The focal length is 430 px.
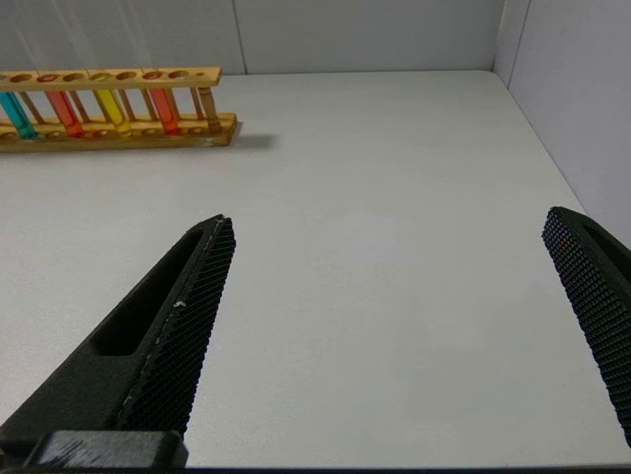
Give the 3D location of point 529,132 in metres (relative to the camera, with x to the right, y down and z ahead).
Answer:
(0.303, -0.148, 0.580)

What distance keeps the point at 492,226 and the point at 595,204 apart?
11.4 cm

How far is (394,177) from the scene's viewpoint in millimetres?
505

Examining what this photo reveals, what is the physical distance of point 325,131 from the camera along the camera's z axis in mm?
602

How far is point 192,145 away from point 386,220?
28.8 centimetres

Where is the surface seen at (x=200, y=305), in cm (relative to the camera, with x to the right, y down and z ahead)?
(-2.5, 1.5, 9.8)

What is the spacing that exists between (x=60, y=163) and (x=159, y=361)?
55.3cm

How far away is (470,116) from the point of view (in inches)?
24.69

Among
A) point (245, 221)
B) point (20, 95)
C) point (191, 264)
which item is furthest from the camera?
point (20, 95)

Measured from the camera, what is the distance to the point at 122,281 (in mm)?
373

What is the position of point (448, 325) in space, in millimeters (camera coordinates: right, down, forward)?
(106, 70, 332)

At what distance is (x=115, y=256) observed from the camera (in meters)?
0.400

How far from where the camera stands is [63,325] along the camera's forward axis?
0.328m

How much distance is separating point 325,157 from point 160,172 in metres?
0.199

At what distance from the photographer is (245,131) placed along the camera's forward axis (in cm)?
61.3

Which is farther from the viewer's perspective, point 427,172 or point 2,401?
point 427,172

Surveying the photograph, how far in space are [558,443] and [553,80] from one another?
454mm

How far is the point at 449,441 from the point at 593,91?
1.303 feet

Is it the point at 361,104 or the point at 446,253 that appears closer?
the point at 446,253

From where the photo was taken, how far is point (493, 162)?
0.524 meters

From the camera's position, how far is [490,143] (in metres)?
0.562

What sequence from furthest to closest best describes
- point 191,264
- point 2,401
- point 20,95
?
1. point 20,95
2. point 2,401
3. point 191,264
